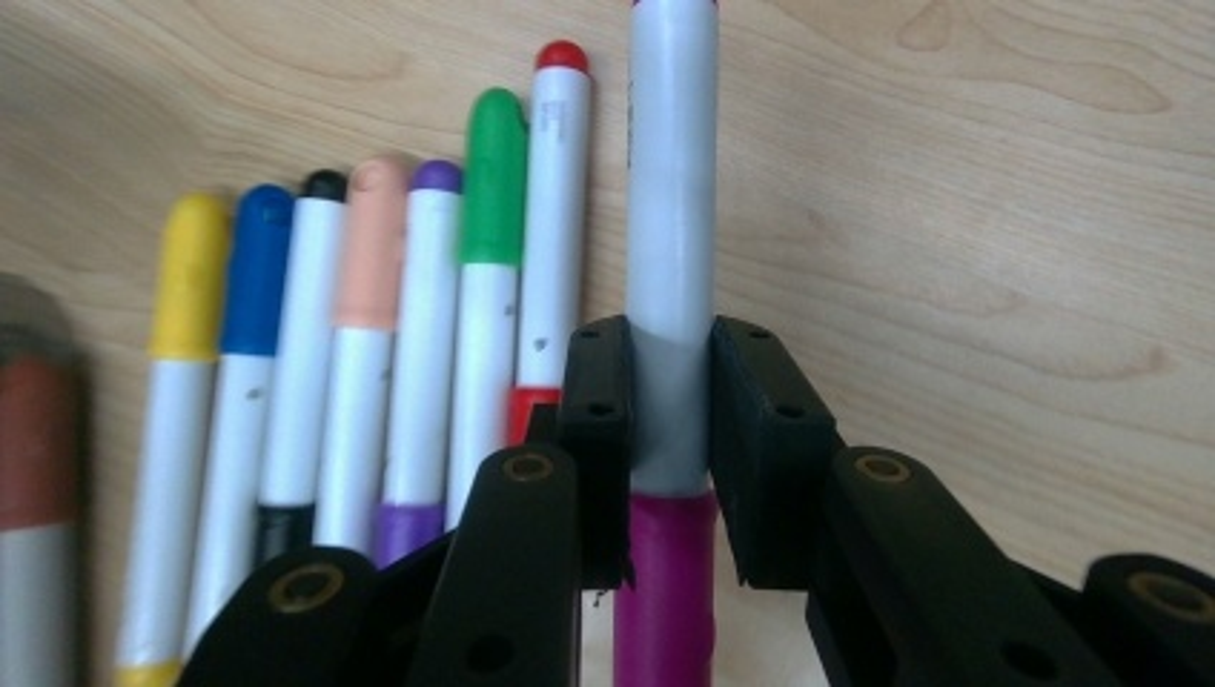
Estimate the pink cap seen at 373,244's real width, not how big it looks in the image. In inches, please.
0.6 in.
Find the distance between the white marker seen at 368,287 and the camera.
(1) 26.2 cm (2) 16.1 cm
(2)
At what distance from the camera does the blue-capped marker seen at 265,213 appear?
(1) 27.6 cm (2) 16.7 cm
(2)
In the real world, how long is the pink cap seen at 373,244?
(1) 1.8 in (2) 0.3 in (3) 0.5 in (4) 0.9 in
(1)
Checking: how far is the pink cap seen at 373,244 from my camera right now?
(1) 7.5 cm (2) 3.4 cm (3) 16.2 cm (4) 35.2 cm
(3)
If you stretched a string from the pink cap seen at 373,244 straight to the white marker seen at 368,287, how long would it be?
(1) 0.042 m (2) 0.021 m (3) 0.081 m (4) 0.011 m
(4)
